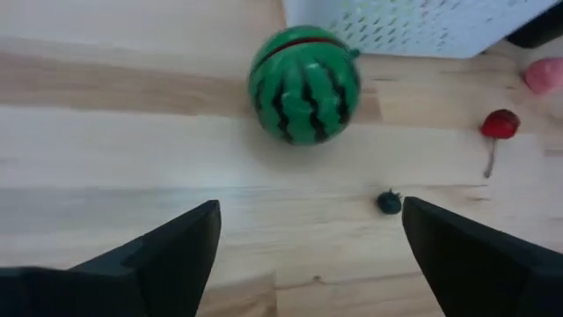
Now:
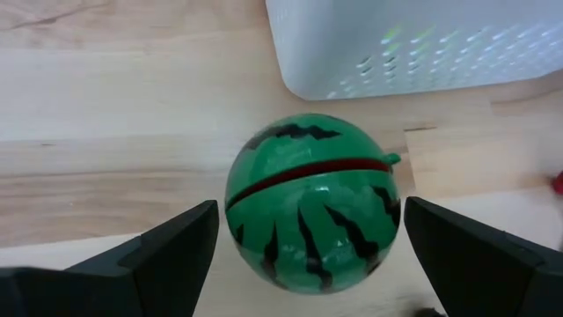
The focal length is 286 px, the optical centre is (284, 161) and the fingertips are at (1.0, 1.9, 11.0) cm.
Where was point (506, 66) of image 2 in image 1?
[440, 37]
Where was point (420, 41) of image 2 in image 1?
[378, 4]
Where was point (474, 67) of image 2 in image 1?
[418, 35]
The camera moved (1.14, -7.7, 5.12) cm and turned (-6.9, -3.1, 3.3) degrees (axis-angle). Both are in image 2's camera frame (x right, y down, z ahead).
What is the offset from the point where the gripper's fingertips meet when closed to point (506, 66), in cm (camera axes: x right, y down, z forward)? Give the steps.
Match in image 1: (440, 37)
Lens distortion: small
Corrected for the turn = (440, 37) rotated by (6.9, 3.1, -3.3) degrees = (463, -22)
Disparity in y = -22 − 66 = -88 px
Pixels from centre = -22 − 161 = -183 px
Depth = (focal length × move down − pixels from centre × move ahead) ÷ disparity = (286 × (-7.7) − (-183) × 5.12) ÷ (-88) = (-2202.2 − (-936.96)) ÷ (-88) = -1265.24 ÷ (-88) = 14.4 cm
Right of the camera ≈ 11.4 cm
Down from the camera ≈ -4.8 cm
Offset = (right, down, depth) − fingertips = (11.4, -4.8, 14.4) − (1.0, 1.9, 11.0) = (10.4, -6.7, 3.4) cm
Would the fingertips close on that exact spot? no
